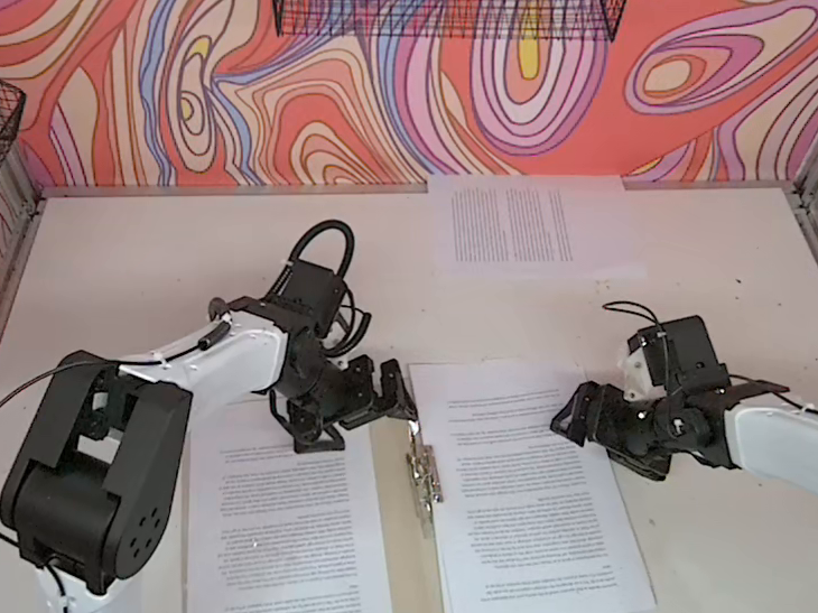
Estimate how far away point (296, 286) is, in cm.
81.9
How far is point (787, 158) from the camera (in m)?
1.271
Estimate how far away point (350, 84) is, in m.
1.146
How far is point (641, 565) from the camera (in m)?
0.878
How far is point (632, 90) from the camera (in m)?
1.170
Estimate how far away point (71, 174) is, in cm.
125.2
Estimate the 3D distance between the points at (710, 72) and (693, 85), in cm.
2.9
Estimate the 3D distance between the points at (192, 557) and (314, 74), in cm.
63.5
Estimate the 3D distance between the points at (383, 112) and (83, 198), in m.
0.482
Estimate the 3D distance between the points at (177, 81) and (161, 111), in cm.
6.2
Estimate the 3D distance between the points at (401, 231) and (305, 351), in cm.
51.5
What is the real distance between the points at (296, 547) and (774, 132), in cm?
90.8
